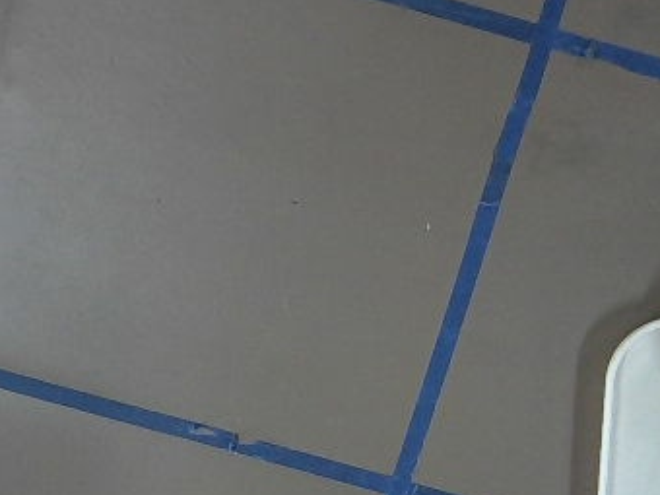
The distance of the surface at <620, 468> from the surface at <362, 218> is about 7 inches.
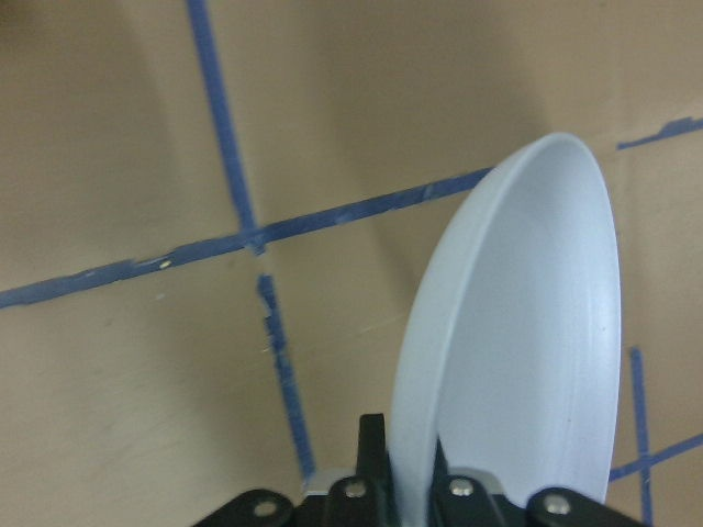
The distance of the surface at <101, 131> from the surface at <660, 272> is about 14 inches.
